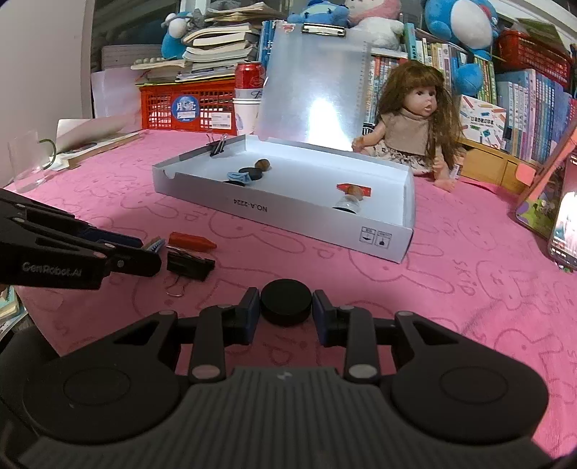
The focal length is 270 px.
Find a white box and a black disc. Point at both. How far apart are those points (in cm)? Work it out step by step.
White box: pixel (281, 217), depth ≈ 25.4 cm
Black disc: pixel (286, 302), depth ≈ 14.9 cm
Gap across the image ≈ 5.3 cm
Depth gap = 25.4 − 14.9 = 10.5 cm
Total distance = √(gap across the image² + depth gap²) = √(5.3² + 10.5²) = 11.8 cm
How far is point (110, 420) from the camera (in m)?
0.034
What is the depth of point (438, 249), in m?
0.255
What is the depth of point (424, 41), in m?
0.452
